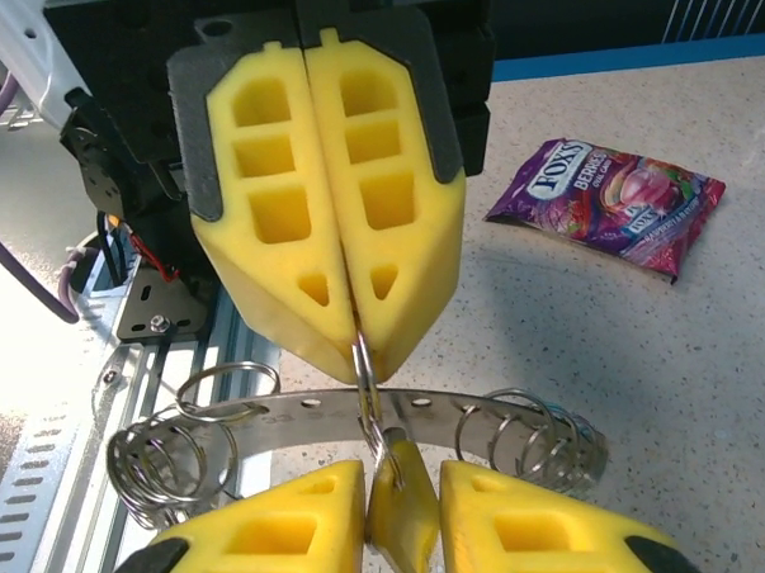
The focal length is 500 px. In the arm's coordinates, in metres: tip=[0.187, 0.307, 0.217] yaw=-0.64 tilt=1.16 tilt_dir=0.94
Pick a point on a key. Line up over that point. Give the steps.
Key: pixel (402, 525)
Spot straight below the gripper: (402, 488)
Error right in the image ~ -0.001 m
Error up in the image ~ -0.006 m
Image right, in the arm's axes = (cos(yaw), sin(yaw)) = (cos(-0.64), sin(-0.64)) = (0.802, -0.597)
Image up, in the arm's axes = (-sin(yaw), cos(yaw)) = (0.597, 0.802)
Move = error right * image right + error up * image up = -0.001 * (0.802, -0.597) + (-0.006) * (0.597, 0.802) = (-0.004, -0.004) m
Goal = tip + move = (0.187, 0.307) + (-0.004, -0.004) = (0.183, 0.303) m
Distance to move = sqrt((-0.004)**2 + (-0.004)**2) = 0.006 m
Lined up before moving (within 0.02 m)? 0.006 < 0.02, so yes
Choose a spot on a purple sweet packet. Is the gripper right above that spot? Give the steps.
Purple sweet packet: pixel (609, 202)
Spot straight below the gripper: (402, 488)
Error right in the image ~ 0.166 m
Error up in the image ~ 0.288 m
Image right, in the arm's axes = (cos(yaw), sin(yaw)) = (cos(-0.64), sin(-0.64)) = (0.802, -0.597)
Image up, in the arm's axes = (-sin(yaw), cos(yaw)) = (0.597, 0.802)
Move = error right * image right + error up * image up = 0.166 * (0.802, -0.597) + 0.288 * (0.597, 0.802) = (0.305, 0.132) m
Goal = tip + move = (0.187, 0.307) + (0.305, 0.132) = (0.492, 0.439) m
Distance to move = sqrt(0.305**2 + 0.132**2) = 0.332 m
Lined up (within 0.02 m)? 0.332 >= 0.02, so no
